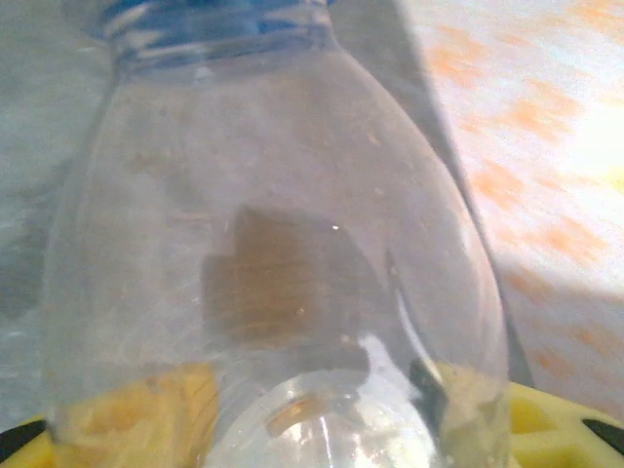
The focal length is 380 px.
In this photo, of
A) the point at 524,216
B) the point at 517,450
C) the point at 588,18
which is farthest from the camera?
the point at 524,216

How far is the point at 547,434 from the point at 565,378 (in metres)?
0.587

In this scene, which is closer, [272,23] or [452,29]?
[272,23]

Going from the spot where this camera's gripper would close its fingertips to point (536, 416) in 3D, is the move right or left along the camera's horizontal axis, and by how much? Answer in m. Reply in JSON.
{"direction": "right", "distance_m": 0.037}

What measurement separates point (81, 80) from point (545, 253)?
45.9 cm

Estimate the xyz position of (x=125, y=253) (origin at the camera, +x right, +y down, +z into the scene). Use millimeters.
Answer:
(-120, 12, 251)

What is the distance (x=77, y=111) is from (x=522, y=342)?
0.588 metres

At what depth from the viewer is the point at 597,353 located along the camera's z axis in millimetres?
455

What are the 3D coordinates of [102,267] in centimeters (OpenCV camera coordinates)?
(-13.1, 2.1, 24.4)

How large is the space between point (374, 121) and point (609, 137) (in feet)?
0.633

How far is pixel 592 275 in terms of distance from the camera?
1.301ft

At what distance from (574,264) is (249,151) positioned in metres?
0.360

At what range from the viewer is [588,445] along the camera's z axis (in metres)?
0.054

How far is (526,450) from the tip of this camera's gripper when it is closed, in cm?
4.9

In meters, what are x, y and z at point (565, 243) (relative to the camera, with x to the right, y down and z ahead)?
(0.270, 0.009, 0.398)

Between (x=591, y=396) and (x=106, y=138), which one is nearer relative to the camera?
(x=106, y=138)

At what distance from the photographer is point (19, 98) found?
0.698ft

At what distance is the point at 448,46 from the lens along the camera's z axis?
1.179ft

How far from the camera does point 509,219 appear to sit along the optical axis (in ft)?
1.407

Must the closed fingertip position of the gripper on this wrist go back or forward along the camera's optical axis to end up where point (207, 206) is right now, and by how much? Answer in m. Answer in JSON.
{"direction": "forward", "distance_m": 0.185}

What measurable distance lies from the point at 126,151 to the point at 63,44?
6.8 centimetres

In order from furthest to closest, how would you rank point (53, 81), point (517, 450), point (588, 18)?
point (588, 18) → point (53, 81) → point (517, 450)

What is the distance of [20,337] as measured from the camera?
0.728 feet

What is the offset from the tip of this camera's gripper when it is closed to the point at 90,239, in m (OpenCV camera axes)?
(-0.138, -0.032, 0.146)

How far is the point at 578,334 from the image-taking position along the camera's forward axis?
18.03 inches

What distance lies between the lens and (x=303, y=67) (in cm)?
31.9

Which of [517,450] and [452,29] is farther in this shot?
[452,29]
